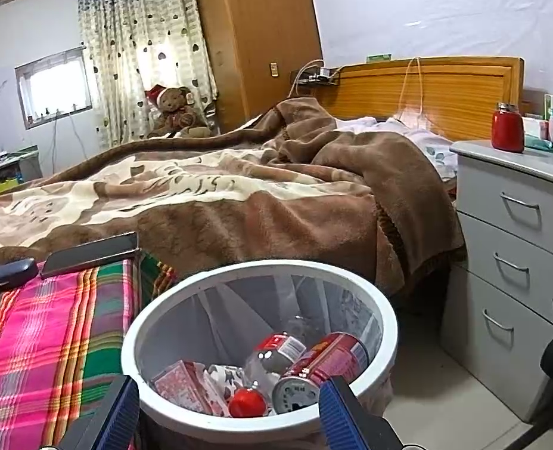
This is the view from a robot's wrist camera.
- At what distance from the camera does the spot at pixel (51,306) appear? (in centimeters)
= 37.2
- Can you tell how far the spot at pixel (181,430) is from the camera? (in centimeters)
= 20.1
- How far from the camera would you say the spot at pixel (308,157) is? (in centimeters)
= 114.7
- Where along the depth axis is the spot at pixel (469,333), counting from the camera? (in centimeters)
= 82.3
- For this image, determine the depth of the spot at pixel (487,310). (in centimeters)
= 76.1
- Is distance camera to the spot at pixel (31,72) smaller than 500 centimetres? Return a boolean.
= True
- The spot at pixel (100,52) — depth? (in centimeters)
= 227.5
